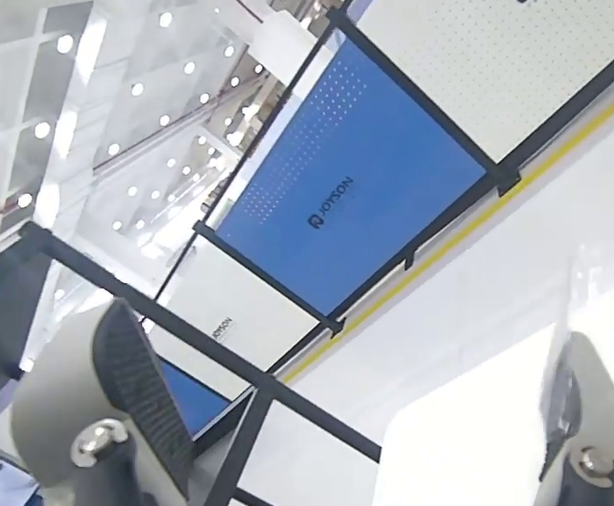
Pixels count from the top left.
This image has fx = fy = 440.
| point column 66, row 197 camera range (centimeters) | 518.0 |
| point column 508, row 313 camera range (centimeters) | 149.3 |
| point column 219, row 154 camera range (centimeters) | 554.1 |
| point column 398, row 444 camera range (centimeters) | 41.6 |
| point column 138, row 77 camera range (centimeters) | 533.0 |
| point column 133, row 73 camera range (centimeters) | 528.1 |
